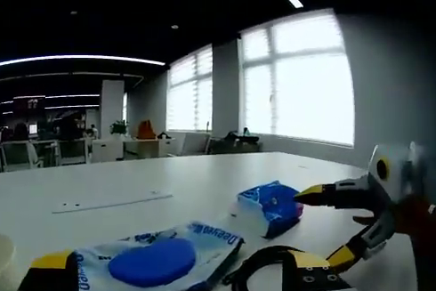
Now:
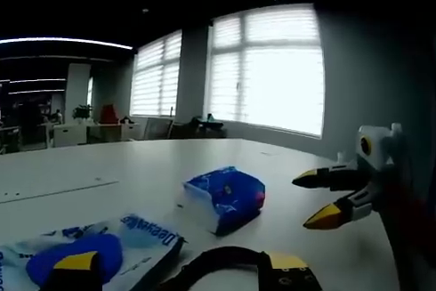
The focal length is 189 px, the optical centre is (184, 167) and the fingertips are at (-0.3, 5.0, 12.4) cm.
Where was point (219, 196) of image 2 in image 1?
[268, 206]
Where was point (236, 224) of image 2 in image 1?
[282, 229]
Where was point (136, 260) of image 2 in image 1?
[208, 256]
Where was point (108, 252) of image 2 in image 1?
[182, 251]
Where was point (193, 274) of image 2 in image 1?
[251, 267]
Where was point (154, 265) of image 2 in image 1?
[224, 259]
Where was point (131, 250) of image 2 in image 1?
[202, 249]
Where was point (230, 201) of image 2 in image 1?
[277, 210]
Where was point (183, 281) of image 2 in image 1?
[246, 271]
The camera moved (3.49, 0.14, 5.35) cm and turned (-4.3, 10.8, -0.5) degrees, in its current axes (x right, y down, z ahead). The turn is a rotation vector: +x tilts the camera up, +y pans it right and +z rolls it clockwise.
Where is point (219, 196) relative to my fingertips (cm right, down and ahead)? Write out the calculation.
Same point in image 1: (268, 206)
Lens distortion: small
With the camera's turn undone = (268, 206) rotated by (4.3, -10.8, 0.5) degrees = (227, 190)
Disparity in x = 227 - 219 = 8 px, too small to triangulate
Depth ~ 27.1 cm
Right of the camera ~ 5.2 cm
Down from the camera ~ 4.3 cm
From the fingertips = (right, down, depth) - fingertips = (5.2, 4.3, 27.1) - (-0.3, 5.0, 12.4) = (5.5, -0.7, 14.7) cm
Would closing now pinch that exact spot? no
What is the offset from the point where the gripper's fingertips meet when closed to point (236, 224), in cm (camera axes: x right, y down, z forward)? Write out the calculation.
Same point in image 1: (282, 229)
Lens distortion: too large to triangulate
Depth ~ 27.4 cm
Right of the camera ~ 8.0 cm
Down from the camera ~ 8.9 cm
From the fingertips = (right, down, depth) - fingertips = (8.0, 8.9, 27.4) - (-0.3, 5.0, 12.4) = (8.3, 3.9, 15.0) cm
Would closing now pinch that exact spot? no
